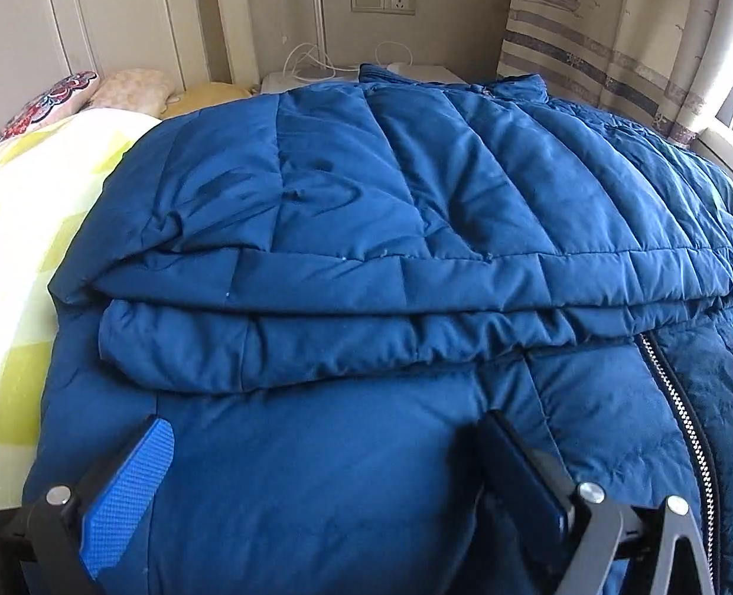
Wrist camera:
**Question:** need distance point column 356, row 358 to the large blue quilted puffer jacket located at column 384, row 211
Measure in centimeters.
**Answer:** 5.2cm

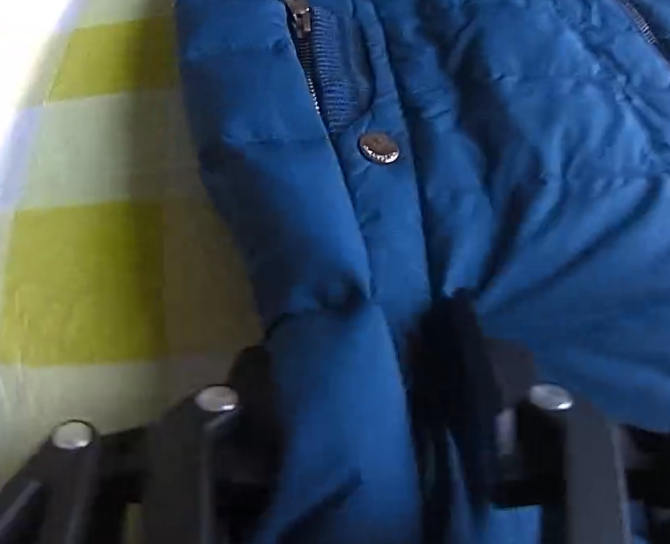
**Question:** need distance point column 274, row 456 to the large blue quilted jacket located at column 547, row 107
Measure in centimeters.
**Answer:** 15.5cm

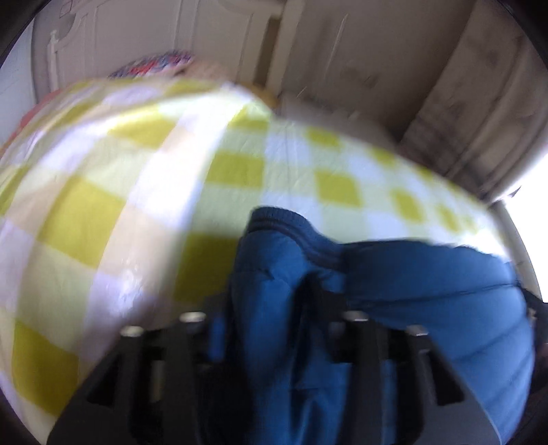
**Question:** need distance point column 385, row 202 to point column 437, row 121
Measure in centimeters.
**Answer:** 79.2cm

